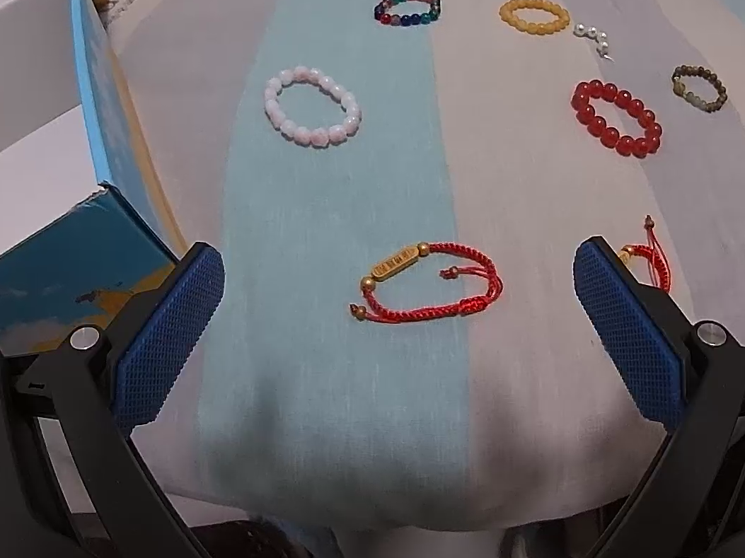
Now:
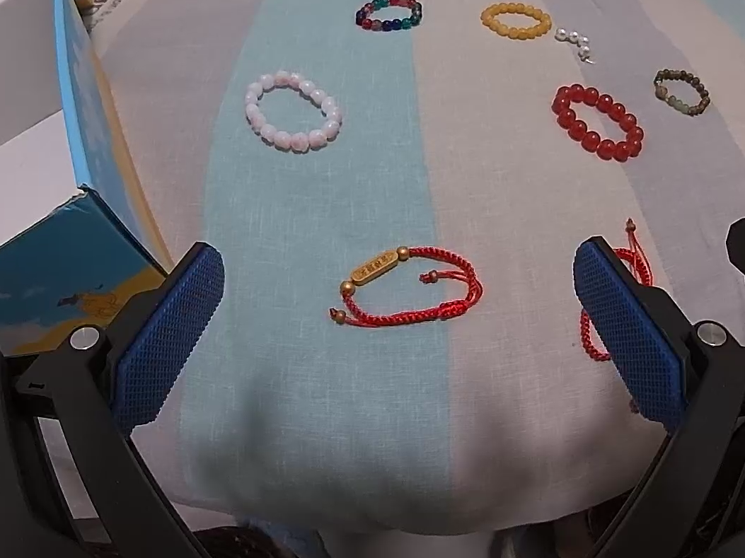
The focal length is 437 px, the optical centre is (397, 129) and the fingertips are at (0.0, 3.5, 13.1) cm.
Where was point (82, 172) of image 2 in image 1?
[102, 168]
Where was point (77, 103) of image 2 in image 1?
[96, 100]
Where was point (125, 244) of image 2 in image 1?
[146, 241]
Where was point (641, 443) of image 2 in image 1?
[649, 442]
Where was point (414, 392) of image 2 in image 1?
[433, 390]
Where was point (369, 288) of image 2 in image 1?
[389, 283]
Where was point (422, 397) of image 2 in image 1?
[441, 395]
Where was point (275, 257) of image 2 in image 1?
[295, 258]
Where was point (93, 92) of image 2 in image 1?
[111, 89]
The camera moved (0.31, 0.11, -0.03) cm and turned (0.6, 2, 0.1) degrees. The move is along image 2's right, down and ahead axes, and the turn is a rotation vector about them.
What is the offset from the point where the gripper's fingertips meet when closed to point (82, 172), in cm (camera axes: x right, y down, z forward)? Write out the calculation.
Match in image 1: (102, 168)
Lens distortion: too large to triangulate
Estimated depth ≈ 13.3 cm
Right of the camera ≈ -11.9 cm
Down from the camera ≈ 1.6 cm
Offset = (right, down, depth) − fingertips = (-11.9, 1.6, 13.3) − (0.0, 3.5, 13.1) = (-11.9, -1.9, 0.2) cm
Between the fingers? no
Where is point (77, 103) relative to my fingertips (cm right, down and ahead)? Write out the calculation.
Match in image 1: (96, 100)
Lens distortion: too large to triangulate
Estimated depth ≈ 16.3 cm
Right of the camera ≈ -14.9 cm
Down from the camera ≈ -1.2 cm
Offset = (right, down, depth) − fingertips = (-14.9, -1.2, 16.3) − (0.0, 3.5, 13.1) = (-14.9, -4.7, 3.2) cm
Between the fingers? no
